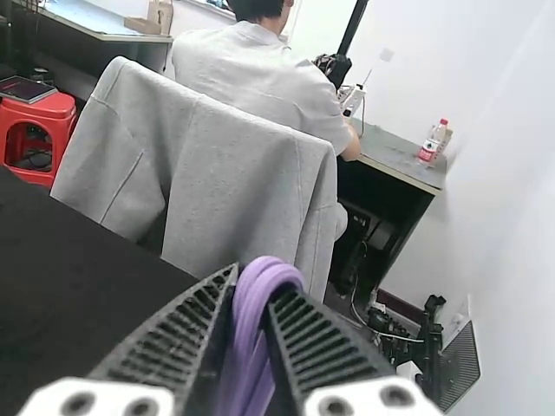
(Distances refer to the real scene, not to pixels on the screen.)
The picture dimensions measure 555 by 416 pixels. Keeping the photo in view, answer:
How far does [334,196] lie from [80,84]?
2.085m

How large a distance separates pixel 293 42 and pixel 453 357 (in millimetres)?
1650

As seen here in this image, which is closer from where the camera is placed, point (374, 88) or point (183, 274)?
point (183, 274)

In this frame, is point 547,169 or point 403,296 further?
point 403,296

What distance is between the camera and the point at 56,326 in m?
0.493

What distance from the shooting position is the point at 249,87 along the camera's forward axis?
89.3 centimetres

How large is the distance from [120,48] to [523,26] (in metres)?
2.010

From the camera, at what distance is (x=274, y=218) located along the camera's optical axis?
80.2 centimetres

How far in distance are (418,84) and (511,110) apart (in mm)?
433

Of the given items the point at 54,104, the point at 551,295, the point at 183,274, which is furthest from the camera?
the point at 54,104

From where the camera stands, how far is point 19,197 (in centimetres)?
67.4

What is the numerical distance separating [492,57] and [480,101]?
19.8 centimetres

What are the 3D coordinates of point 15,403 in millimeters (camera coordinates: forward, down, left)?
(402, 206, 265)

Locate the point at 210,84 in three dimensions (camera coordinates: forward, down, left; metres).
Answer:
(0.909, -0.277, 0.143)

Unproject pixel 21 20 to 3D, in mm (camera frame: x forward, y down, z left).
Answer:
(1815, -852, 1161)

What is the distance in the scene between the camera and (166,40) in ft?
7.751

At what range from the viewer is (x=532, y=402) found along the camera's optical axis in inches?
35.89

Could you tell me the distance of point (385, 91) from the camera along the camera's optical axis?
2020mm

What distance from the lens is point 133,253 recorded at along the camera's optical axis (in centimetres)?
64.9

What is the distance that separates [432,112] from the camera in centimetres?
197.4

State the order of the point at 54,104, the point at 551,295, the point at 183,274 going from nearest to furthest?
1. the point at 183,274
2. the point at 551,295
3. the point at 54,104

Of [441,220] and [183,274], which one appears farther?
[441,220]

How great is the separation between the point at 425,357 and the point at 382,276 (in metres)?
0.525
